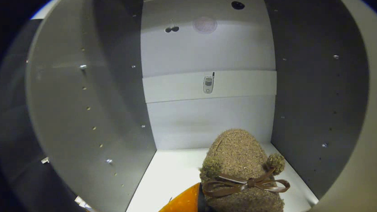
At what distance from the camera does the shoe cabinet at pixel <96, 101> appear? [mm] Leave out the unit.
199
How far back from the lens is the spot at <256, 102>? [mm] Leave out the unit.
354
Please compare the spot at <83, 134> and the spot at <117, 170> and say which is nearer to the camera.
spot at <83, 134>
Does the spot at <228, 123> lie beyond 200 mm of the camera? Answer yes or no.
yes
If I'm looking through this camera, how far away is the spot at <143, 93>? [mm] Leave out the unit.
374
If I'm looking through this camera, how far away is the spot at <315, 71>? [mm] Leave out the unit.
171
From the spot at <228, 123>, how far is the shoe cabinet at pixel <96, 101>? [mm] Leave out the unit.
308
